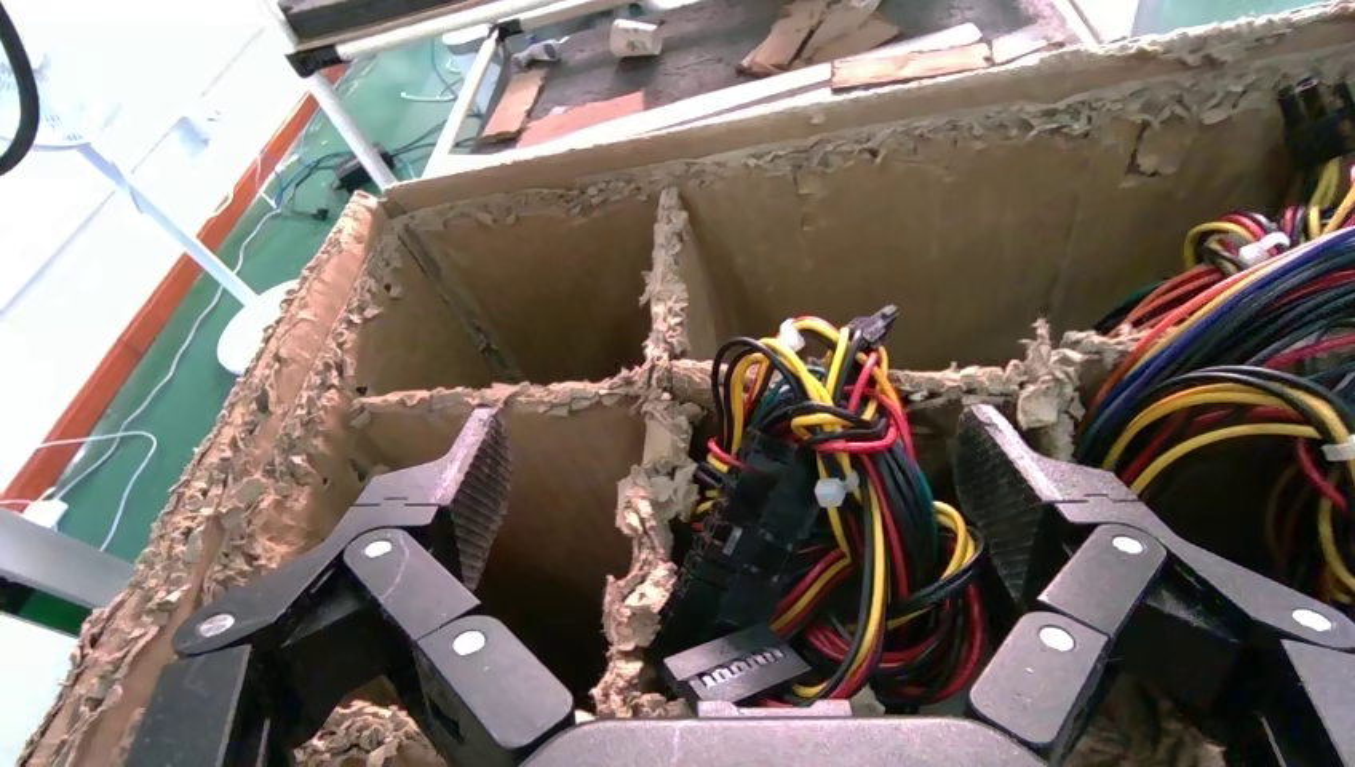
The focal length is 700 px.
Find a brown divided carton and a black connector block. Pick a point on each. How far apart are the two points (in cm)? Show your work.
Brown divided carton: pixel (980, 198), depth ~ 21.5 cm
Black connector block: pixel (1314, 104), depth ~ 17.3 cm
Offset in the image plane ~ 6.7 cm
Depth offset = 21.5 - 17.3 = 4.2 cm
Total distance = sqrt(offset in the image plane**2 + depth offset**2) = sqrt(6.7**2 + 4.2**2) = 7.9 cm
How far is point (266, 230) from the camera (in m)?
2.586
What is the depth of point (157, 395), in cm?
208.8
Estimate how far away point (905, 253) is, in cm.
23.0
